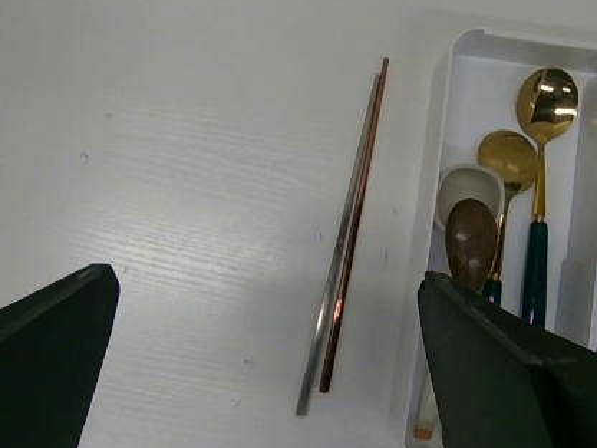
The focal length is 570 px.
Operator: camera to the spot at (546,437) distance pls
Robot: It's 7.8 centimeters away.
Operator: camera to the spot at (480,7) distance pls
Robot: It's 39.2 centimeters away.
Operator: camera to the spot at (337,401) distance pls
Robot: It's 36.9 centimeters away.
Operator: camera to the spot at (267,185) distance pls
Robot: It's 38.1 centimeters away.
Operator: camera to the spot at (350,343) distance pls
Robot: It's 37.2 centimeters away.
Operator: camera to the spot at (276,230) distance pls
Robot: It's 37.9 centimeters away.
